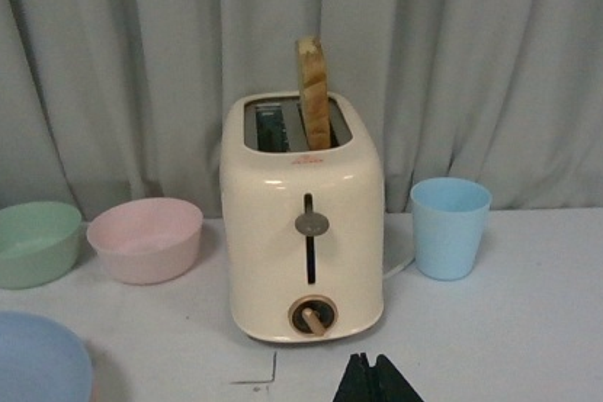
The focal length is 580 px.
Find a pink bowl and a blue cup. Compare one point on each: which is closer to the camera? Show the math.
Pink bowl: at (157, 225), depth ≈ 65.2 cm
Blue cup: at (445, 232), depth ≈ 54.6 cm
Compare the depths: 54.6 < 65.2
Closer to the camera: blue cup
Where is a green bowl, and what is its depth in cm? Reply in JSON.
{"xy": [25, 240], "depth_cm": 64.4}
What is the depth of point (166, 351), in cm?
49.2
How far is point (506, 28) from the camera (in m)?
0.56
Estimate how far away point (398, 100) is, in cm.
60.6
